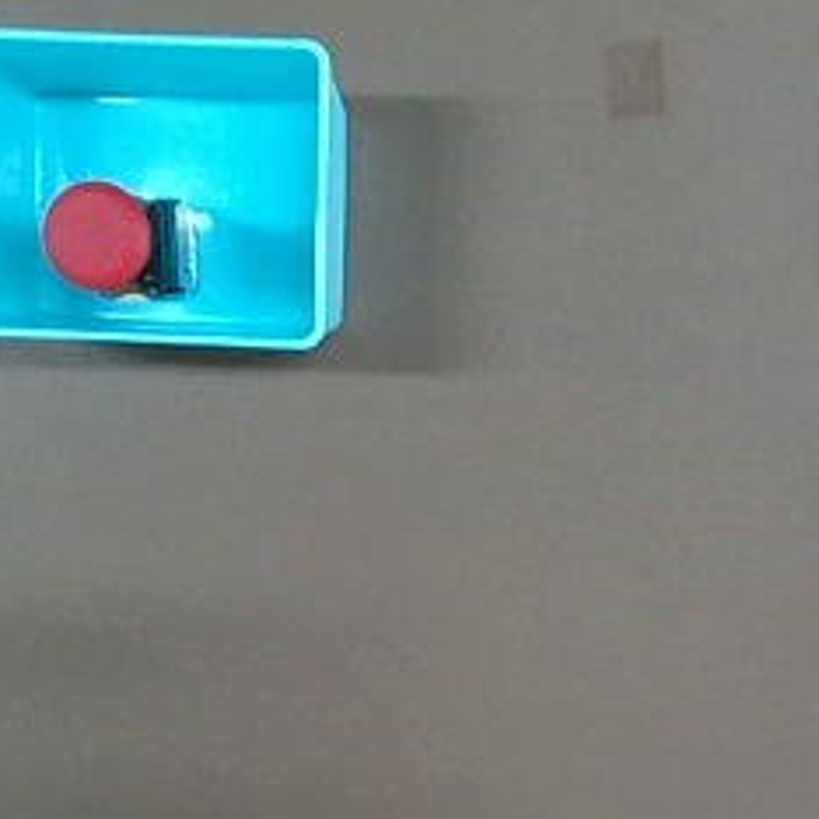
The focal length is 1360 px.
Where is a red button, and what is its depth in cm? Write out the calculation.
Location: (99, 236)
Edges: (43, 238), (152, 238)
Apparent span = 152 − 43 = 109 px
Physical span ≈ 3.9 cm
Distance from the camera = focal length × physical span / apparent span = 1360 × 3.9 / 109 = 48.7 cm
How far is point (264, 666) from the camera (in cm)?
58.7
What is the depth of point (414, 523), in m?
0.575
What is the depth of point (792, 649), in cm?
57.8
